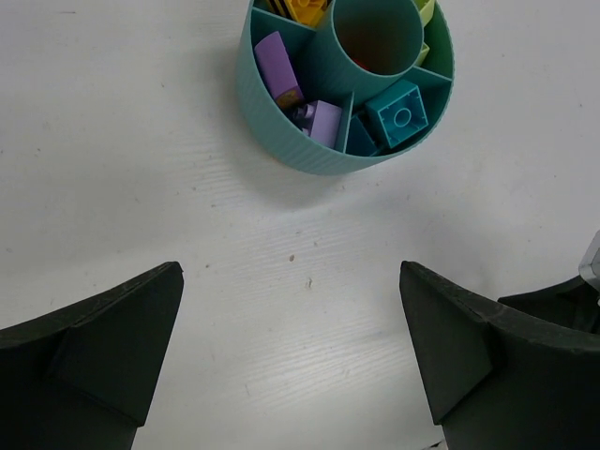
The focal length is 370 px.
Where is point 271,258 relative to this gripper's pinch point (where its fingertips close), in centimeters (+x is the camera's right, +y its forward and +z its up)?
(-2.0, 16.0, -0.7)

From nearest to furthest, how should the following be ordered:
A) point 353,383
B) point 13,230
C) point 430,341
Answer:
1. point 430,341
2. point 13,230
3. point 353,383

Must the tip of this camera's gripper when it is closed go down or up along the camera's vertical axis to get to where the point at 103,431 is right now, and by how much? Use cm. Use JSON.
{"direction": "down", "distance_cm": 3.6}

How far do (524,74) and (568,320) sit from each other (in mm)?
272

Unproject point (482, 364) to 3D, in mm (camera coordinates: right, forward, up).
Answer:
(40, 82, -30)

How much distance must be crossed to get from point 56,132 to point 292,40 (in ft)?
0.599

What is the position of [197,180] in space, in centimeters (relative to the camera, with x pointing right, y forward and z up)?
(-8.4, 29.4, 4.0)

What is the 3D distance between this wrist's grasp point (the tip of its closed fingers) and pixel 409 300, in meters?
0.048

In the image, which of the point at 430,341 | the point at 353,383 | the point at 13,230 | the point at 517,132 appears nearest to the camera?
the point at 430,341

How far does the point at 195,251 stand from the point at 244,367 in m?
0.102

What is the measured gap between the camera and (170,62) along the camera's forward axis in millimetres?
291

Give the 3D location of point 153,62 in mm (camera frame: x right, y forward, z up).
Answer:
(-118, 287, 133)

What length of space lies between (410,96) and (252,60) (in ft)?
0.344

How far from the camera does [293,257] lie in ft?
1.036

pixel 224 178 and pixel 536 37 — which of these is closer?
pixel 224 178

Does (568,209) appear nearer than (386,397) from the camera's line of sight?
No

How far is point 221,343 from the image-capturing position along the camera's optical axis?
0.294 m

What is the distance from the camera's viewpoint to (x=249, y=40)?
0.213 m

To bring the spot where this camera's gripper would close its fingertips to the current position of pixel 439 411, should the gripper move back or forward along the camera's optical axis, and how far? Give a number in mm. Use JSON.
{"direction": "back", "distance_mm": 41}

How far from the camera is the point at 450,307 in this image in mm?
100

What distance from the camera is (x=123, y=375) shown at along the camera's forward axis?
10.4 centimetres

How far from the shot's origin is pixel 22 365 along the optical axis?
0.221 ft

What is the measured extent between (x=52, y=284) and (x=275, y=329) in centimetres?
16.9

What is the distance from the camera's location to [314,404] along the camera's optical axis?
0.316m

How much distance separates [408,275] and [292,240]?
183 millimetres

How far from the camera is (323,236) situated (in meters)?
0.325

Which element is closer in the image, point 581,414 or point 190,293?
point 581,414
